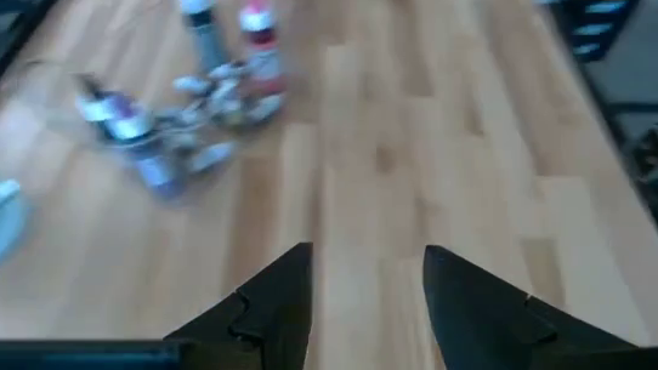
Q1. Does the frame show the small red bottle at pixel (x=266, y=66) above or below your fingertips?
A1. Above

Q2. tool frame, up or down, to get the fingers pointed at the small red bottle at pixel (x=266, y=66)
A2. Up

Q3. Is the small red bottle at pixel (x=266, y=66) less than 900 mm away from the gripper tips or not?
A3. Yes

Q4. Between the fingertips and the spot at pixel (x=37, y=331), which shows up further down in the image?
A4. The spot at pixel (x=37, y=331)

